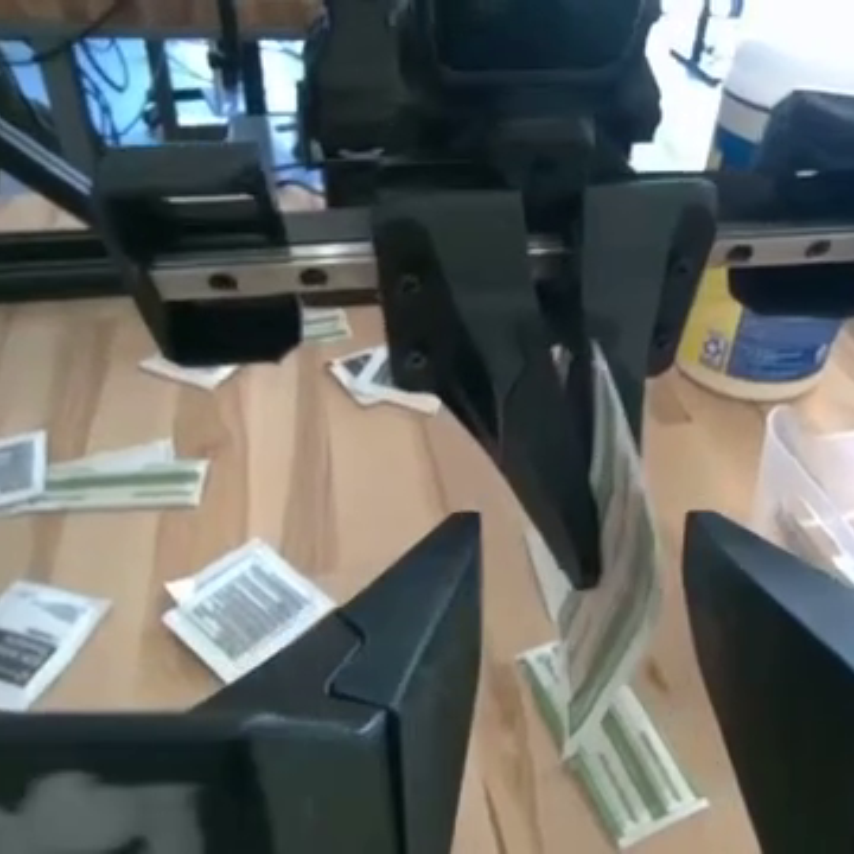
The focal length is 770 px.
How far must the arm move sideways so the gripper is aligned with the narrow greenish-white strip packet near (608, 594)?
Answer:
0.4 centimeters right.
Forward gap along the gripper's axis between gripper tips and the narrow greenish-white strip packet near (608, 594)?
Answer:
About 2.0 centimeters.
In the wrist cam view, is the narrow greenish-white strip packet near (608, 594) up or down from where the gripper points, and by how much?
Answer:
2.0 centimeters down.
